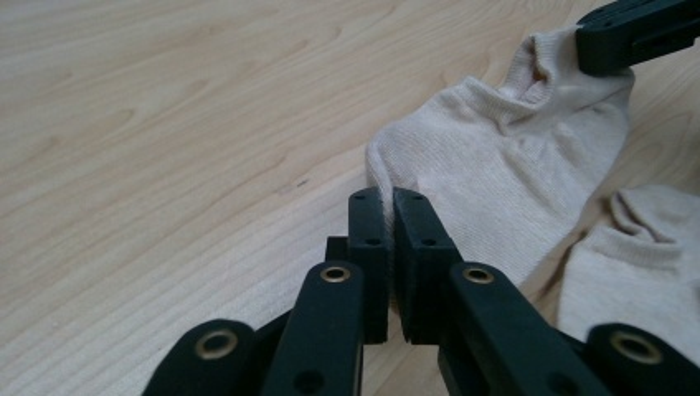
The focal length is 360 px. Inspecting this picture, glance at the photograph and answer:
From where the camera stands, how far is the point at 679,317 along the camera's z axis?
14.2cm

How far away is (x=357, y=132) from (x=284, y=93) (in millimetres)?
60

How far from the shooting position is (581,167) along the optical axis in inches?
6.43

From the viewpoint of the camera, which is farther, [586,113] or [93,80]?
[93,80]

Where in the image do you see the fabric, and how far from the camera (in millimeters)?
(496, 180), 152 millimeters

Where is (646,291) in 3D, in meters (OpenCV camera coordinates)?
(0.128, 0.040, 0.153)

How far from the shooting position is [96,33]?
0.27m

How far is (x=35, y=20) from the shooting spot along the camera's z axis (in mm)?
282

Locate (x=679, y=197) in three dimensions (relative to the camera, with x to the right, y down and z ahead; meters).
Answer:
(0.171, -0.001, 0.185)

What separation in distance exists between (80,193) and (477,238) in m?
0.19

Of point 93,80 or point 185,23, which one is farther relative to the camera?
point 185,23

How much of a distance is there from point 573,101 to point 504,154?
0.05m

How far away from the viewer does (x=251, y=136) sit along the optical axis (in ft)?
0.69

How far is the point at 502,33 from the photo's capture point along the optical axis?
0.974 feet

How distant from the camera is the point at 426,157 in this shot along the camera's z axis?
0.486ft

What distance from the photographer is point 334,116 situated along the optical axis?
223mm

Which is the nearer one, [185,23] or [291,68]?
[291,68]

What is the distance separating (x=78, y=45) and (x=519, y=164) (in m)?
0.31
